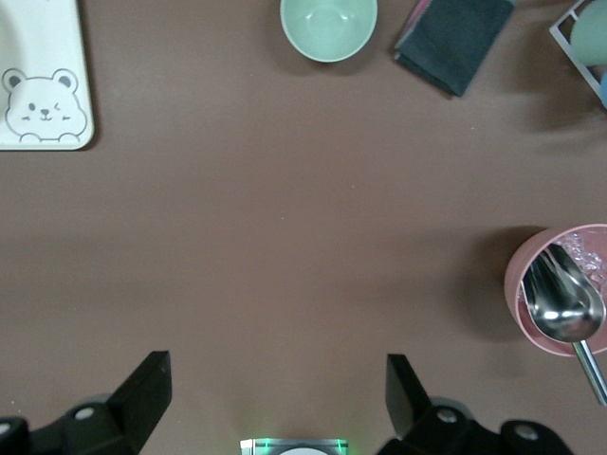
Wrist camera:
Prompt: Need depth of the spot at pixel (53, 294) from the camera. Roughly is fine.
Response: Approx. 59 centimeters.

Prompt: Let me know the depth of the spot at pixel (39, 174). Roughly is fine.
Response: Approx. 55 centimeters.

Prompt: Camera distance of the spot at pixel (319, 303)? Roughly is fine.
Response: Approx. 60 centimeters.

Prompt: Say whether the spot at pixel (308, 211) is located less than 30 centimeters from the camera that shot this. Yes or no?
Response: No.

